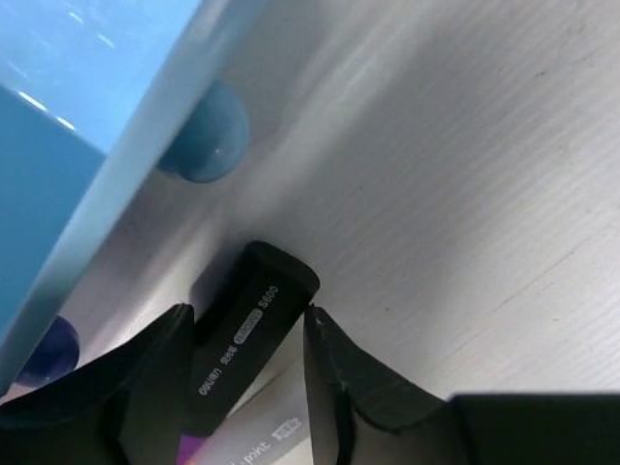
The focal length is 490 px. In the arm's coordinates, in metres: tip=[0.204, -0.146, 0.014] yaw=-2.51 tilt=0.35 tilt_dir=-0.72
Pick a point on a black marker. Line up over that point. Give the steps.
Black marker: pixel (267, 291)
Going straight down, the gripper lands at: (247, 317)
Offset right in the image ≈ 0.006 m
Offset up in the image ≈ 0.015 m
Image right, in the arm's axes = (cos(yaw), sin(yaw)) = (cos(-2.51), sin(-2.51)) = (-0.807, -0.590)
Image up, in the arm's axes = (-sin(yaw), cos(yaw)) = (0.590, -0.807)
Move = offset right · image right + offset up · image up = 0.006 · (-0.807, -0.590) + 0.015 · (0.590, -0.807) = (0.004, -0.016) m
New position = tip + move = (0.204, -0.146) + (0.004, -0.016) = (0.208, -0.162) m
Length of the move = √(0.004² + (-0.016)²) = 0.016 m
Lined up before the move (within 0.02 m)? 0.016 < 0.02, so yes
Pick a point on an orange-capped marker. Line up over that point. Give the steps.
Orange-capped marker: pixel (249, 456)
Going straight down, the gripper lands at: (247, 317)
Offset right in the image ≈ -0.001 m
Offset up in the image ≈ -0.060 m
Image right, in the arm's axes = (cos(yaw), sin(yaw)) = (cos(-2.51), sin(-2.51)) = (-0.807, -0.590)
Image up, in the arm's axes = (-sin(yaw), cos(yaw)) = (0.590, -0.807)
Move = offset right · image right + offset up · image up = -0.001 · (-0.807, -0.590) + (-0.060) · (0.590, -0.807) = (-0.035, 0.049) m
New position = tip + move = (0.204, -0.146) + (-0.035, 0.049) = (0.169, -0.097) m
Length of the move = √((-0.035)² + 0.049²) = 0.060 m
Lined up before the move (within 0.02 m)? 0.060 ≥ 0.02, so no
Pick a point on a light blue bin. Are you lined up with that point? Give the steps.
Light blue bin: pixel (11, 146)
Going straight down, the gripper lands at: (247, 317)
Offset right in the image ≈ -0.050 m
Offset up in the image ≈ 0.057 m
Image right, in the arm's axes = (cos(yaw), sin(yaw)) = (cos(-2.51), sin(-2.51)) = (-0.807, -0.590)
Image up, in the arm's axes = (-sin(yaw), cos(yaw)) = (0.590, -0.807)
Move = offset right · image right + offset up · image up = -0.050 · (-0.807, -0.590) + 0.057 · (0.590, -0.807) = (0.074, -0.016) m
New position = tip + move = (0.204, -0.146) + (0.074, -0.016) = (0.278, -0.162) m
Length of the move = √(0.074² + (-0.016)²) = 0.076 m
Lined up (within 0.02 m)? 0.076 ≥ 0.02, so no
